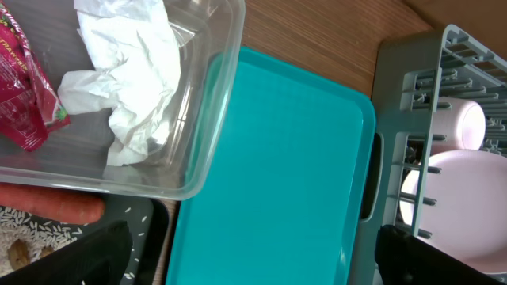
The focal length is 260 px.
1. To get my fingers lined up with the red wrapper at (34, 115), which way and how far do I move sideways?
0.185 meters to the left
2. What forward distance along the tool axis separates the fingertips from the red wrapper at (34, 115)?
0.132 meters
